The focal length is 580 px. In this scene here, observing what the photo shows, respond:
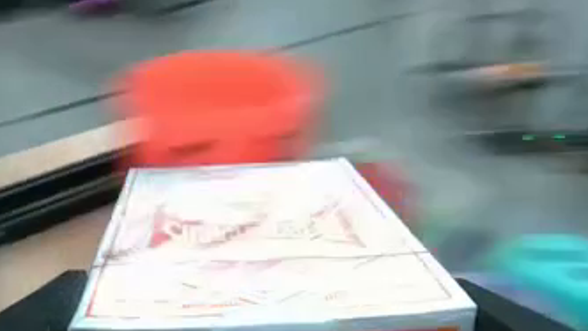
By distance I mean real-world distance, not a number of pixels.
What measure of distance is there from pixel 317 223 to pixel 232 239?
20mm

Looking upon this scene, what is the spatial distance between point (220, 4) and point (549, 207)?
3.162 m

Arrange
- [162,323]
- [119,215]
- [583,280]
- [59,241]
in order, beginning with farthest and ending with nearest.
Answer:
1. [59,241]
2. [583,280]
3. [119,215]
4. [162,323]

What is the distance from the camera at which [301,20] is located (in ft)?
14.770

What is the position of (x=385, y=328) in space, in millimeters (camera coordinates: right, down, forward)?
(14, 26, 93)

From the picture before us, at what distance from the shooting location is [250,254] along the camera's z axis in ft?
0.361

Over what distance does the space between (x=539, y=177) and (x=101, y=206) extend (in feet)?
7.916

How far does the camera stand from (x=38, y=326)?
0.075m

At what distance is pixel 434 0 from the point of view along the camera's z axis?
394.4 cm

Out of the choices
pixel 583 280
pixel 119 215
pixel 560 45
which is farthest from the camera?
pixel 560 45

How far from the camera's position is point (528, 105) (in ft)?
10.952

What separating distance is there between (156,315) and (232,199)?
0.050m

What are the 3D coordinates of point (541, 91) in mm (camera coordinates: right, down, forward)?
(1336, -400, 3399)

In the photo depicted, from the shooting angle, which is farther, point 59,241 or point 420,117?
point 420,117

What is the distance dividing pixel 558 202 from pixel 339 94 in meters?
1.352

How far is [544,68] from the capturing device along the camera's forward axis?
342.4 centimetres

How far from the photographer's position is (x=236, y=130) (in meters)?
0.470

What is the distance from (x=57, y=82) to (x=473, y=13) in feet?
8.474

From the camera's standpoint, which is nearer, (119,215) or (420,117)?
(119,215)

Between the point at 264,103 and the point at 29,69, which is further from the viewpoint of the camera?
the point at 29,69

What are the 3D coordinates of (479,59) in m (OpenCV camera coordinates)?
(1.089, -0.630, 3.678)

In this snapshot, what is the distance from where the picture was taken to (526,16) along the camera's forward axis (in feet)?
11.581

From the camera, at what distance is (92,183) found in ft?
1.947
